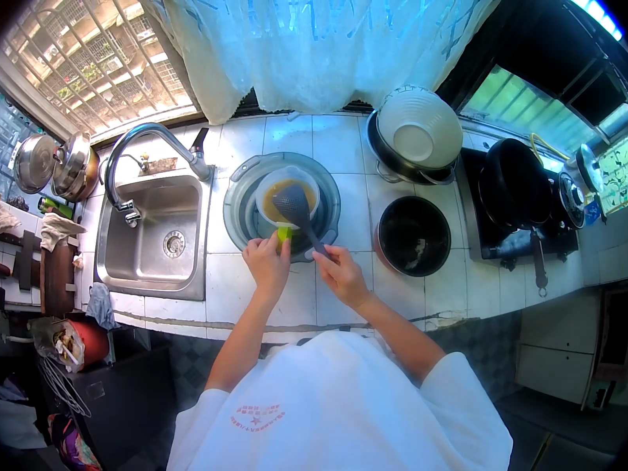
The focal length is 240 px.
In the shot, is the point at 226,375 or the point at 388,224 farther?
the point at 388,224

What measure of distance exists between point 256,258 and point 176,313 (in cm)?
34.8

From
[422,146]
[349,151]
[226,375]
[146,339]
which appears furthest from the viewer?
[146,339]

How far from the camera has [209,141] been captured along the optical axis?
2.290 feet

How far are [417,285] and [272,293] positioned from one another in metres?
0.399

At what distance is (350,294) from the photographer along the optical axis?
1.402ft

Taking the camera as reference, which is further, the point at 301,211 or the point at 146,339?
the point at 146,339

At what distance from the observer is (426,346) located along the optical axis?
0.385 m

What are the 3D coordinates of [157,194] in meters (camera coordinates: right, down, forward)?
(-0.684, -0.185, 0.891)

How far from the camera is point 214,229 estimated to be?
630 mm

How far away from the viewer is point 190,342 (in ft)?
3.924

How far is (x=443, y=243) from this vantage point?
0.544 meters

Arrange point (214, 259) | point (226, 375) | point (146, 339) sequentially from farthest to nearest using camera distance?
point (146, 339)
point (214, 259)
point (226, 375)

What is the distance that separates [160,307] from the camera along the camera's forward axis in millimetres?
577

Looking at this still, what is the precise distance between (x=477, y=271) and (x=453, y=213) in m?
0.192

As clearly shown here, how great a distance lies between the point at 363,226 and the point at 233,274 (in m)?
0.365

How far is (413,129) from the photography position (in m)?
0.463

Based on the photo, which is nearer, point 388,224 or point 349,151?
point 388,224

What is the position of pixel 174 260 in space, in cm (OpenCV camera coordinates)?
(-53.7, 9.3, 81.8)

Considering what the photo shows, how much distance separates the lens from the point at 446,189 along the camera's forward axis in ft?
2.178

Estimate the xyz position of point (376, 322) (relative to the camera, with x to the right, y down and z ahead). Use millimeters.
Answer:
(115, 160, 417)

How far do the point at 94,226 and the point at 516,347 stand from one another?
257.5 cm

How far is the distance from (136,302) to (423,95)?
3.172ft
